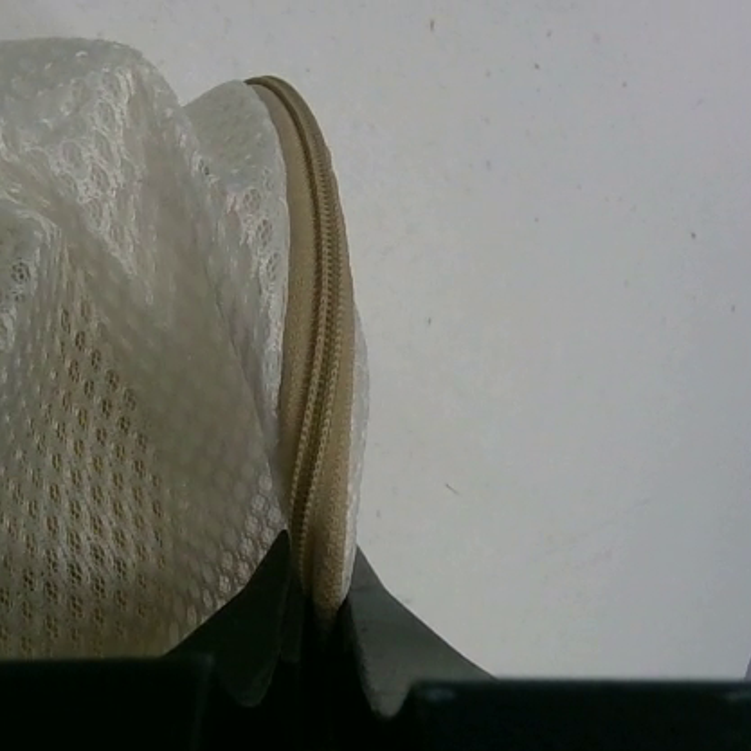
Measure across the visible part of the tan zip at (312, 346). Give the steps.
Real size ~ 1.1 cm
Edges: (283, 349), (353, 343)
Size in the image = sqrt((353 - 283)**2 + (349 - 343)**2) = 70 px
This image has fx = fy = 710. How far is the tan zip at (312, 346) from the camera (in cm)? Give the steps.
Distance from the camera = focal length * real size / size in the image = 710 * 1.1 / 70 = 11.2 cm
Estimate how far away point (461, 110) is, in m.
0.326
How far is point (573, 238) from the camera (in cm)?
38.5
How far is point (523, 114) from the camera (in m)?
0.351
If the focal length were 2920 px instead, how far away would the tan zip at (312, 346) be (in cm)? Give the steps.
Distance from the camera = focal length * real size / size in the image = 2920 * 1.1 / 70 = 45.9 cm
